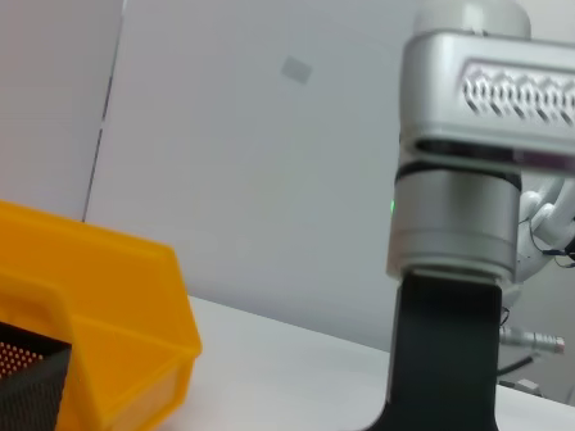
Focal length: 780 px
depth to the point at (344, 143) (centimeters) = 82.9
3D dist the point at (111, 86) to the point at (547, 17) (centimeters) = 199.7
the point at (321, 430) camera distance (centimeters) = 58.3
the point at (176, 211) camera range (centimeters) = 86.2
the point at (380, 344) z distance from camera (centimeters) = 84.1
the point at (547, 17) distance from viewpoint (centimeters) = 249.9
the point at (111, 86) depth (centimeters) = 86.1
